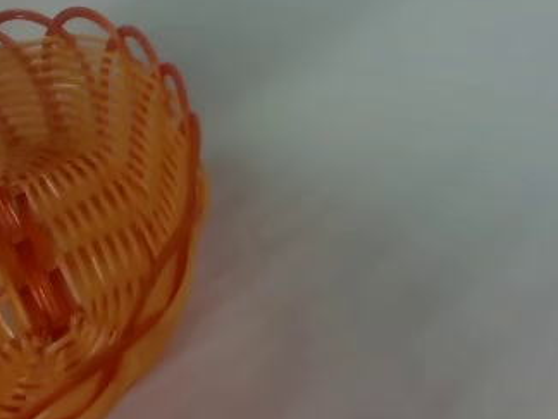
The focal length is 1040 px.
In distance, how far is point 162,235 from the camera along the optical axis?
318 millimetres

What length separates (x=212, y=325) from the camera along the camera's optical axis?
31.9cm

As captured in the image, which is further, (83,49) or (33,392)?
(83,49)

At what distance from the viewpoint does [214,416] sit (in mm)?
298

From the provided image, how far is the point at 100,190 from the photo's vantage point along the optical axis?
34.0cm

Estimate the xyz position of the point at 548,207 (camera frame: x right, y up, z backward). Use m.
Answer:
(0.081, 0.001, -0.313)

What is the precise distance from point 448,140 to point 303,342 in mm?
86

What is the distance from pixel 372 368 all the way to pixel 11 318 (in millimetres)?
108

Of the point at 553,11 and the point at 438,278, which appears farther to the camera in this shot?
the point at 553,11

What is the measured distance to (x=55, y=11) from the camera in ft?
1.501

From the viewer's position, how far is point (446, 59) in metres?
0.368

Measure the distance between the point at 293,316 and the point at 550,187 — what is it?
0.287 ft

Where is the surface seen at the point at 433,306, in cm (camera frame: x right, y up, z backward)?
(4.4, -2.8, -30.2)

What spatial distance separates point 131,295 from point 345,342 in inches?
2.52

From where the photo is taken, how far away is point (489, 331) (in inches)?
11.47

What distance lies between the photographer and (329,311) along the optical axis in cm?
31.1

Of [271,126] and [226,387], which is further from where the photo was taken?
[271,126]

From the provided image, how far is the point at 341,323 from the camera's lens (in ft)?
1.006

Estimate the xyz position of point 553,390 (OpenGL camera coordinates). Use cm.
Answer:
(7.1, -4.7, -27.5)

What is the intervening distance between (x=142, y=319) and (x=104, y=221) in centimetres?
4.2

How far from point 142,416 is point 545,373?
113 mm
